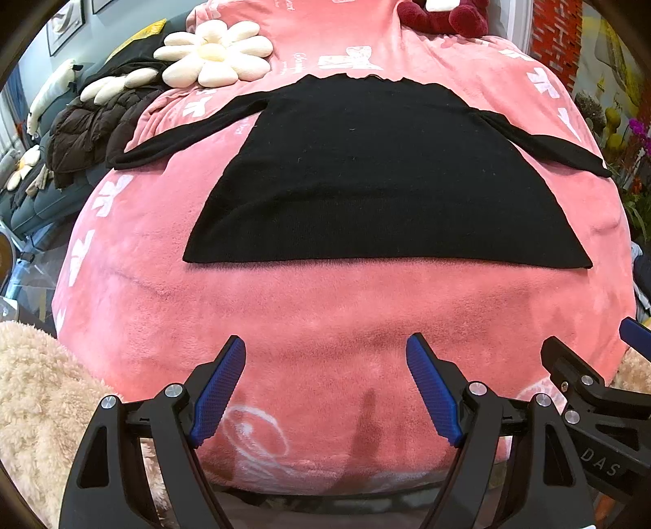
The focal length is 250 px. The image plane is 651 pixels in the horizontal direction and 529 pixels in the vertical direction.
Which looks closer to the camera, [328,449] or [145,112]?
[328,449]

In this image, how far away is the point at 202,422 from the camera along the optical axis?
60mm

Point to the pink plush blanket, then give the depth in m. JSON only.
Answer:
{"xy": [346, 325], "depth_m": 0.168}

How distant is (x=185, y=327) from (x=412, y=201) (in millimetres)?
219

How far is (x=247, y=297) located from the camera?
0.182m

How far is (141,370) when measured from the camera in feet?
0.522

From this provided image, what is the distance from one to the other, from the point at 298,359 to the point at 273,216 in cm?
11.7

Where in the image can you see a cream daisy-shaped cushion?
(213,53)

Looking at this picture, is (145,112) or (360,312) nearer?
(360,312)

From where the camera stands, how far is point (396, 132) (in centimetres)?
26.7

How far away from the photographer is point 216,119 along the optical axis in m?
0.371

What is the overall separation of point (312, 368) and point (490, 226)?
195 millimetres

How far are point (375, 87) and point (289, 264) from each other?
1.358ft

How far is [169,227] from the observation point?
0.766 feet

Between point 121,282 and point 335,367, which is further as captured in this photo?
point 121,282

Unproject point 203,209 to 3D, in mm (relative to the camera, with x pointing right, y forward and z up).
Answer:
(-114, 208, 59)

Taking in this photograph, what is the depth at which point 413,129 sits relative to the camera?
0.271 metres

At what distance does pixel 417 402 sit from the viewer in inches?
5.63

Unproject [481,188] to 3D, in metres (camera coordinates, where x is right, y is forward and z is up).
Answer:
(0.163, 0.216, 0.089)
